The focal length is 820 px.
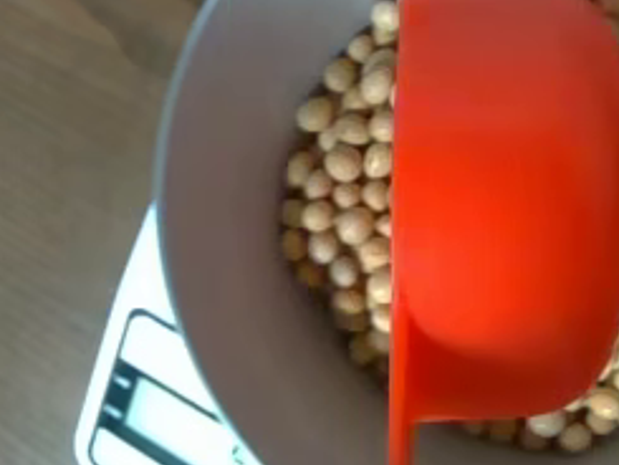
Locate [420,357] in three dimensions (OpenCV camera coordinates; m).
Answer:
(0.013, 0.015, 0.096)

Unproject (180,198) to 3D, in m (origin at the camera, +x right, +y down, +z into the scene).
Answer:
(-0.021, -0.006, 0.140)

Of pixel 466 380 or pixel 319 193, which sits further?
pixel 319 193

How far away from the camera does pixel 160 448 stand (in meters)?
0.226

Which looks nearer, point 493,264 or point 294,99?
point 493,264

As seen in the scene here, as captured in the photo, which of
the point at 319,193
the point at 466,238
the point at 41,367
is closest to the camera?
the point at 466,238

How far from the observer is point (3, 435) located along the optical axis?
267 millimetres

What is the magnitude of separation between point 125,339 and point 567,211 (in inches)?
6.00

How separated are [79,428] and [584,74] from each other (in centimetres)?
18.6

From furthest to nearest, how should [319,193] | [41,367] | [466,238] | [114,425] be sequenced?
[41,367]
[114,425]
[319,193]
[466,238]

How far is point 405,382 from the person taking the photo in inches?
3.76

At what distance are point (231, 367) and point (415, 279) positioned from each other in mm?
59

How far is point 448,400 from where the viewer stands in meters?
0.100

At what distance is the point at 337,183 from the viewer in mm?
160

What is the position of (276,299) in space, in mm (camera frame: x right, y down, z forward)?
(-6, 13, 160)

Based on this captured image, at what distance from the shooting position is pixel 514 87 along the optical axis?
0.312ft

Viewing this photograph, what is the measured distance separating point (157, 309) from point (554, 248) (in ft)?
0.455

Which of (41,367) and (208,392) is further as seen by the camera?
(41,367)

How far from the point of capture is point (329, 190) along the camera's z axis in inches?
6.29

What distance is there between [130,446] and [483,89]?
169 millimetres

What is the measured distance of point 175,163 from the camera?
13.8cm

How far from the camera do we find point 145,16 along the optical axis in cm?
23.1

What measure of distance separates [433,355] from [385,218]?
62mm
